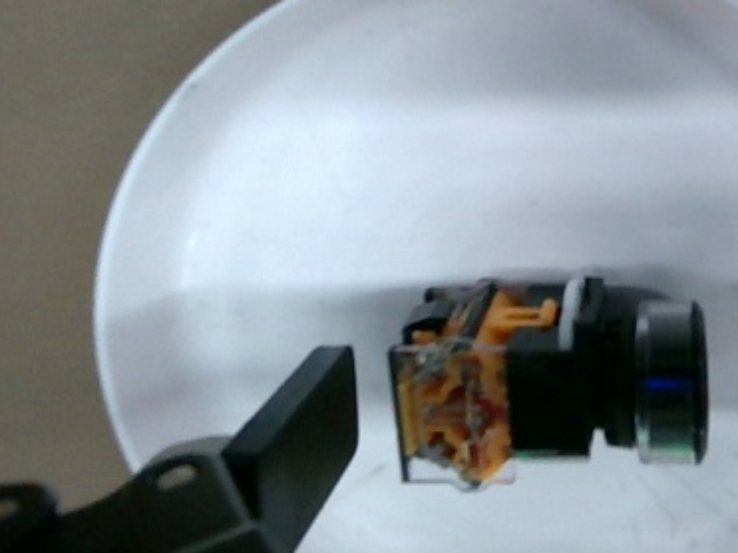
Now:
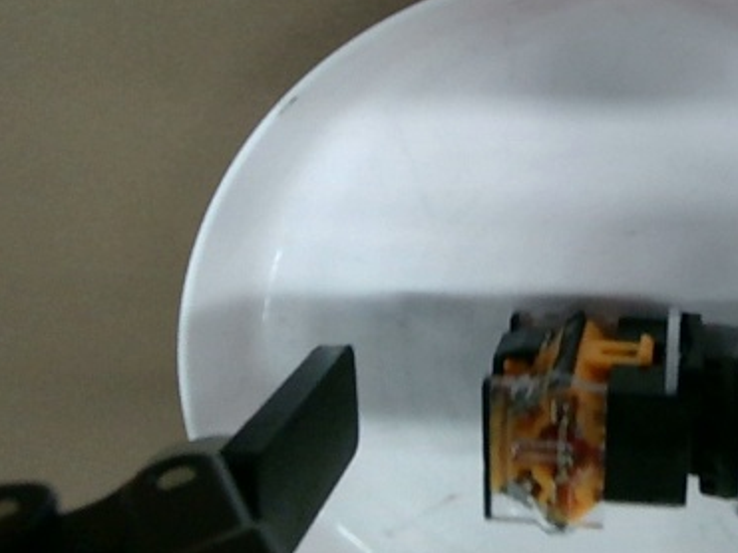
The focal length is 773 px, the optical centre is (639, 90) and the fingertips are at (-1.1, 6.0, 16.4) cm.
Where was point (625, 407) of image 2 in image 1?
[525, 366]
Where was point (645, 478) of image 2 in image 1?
[549, 432]
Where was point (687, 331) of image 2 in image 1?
[588, 293]
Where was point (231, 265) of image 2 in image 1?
[145, 257]
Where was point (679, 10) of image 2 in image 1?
out of view
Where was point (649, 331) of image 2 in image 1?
[553, 295]
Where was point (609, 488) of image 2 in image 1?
[516, 443]
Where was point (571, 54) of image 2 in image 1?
[465, 34]
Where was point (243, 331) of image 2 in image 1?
[162, 324]
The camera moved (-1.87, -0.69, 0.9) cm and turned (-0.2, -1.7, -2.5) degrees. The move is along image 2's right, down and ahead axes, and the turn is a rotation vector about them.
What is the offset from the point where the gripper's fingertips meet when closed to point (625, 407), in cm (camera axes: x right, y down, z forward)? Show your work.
Match in image 1: (525, 366)
Lens distortion: small
With the camera's turn undone = (525, 366) rotated by (0.2, 1.7, 2.5) degrees = (537, 357)
Disparity in x = 537 − 625 = -88 px
Pixels from centre = 537 − 639 = -102 px
Depth = (focal length × move right − pixels from centre × move ahead) ÷ disparity = (773 × (-1.87) − (-102) × 0.9) ÷ (-88) = (-1445.51 − (-91.8)) ÷ (-88) = -1353.71 ÷ (-88) = 15.4 cm
Right of the camera = (x − centre x) × depth ÷ focal length = (625 − 639) × 15.4 ÷ 773 = -0.3 cm
Down from the camera = (y − centre y) × depth ÷ focal length = (407 − 90) × 15.4 ÷ 773 = 6.3 cm
Offset = (right, down, depth) − fingertips = (-0.3, 6.3, 15.4) − (-1.1, 6.0, 16.4) = (0.8, 0.3, -1.0) cm
Would the fingertips close on that exact spot? yes
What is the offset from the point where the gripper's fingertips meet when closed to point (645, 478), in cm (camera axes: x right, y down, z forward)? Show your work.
Match in image 1: (549, 432)
Lens distortion: small
With the camera's turn undone = (549, 432) rotated by (0.2, 1.7, 2.5) degrees = (558, 424)
Disparity in x = 558 − 645 = -87 px
Pixels from centre = 558 − 639 = -81 px
Depth = (focal length × move right − pixels from centre × move ahead) ÷ disparity = (773 × (-1.87) − (-81) × 0.9) ÷ (-87) = (-1445.51 − (-72.9)) ÷ (-87) = -1372.61 ÷ (-87) = 15.8 cm
Right of the camera = (x − centre x) × depth ÷ focal length = (645 − 639) × 15.8 ÷ 773 = 0.1 cm
Down from the camera = (y − centre y) × depth ÷ focal length = (478 − 90) × 15.8 ÷ 773 = 7.9 cm
Offset = (right, down, depth) − fingertips = (0.1, 7.9, 15.8) − (-1.1, 6.0, 16.4) = (1.2, 1.9, -0.6) cm
Would the fingertips close on that exact spot? no
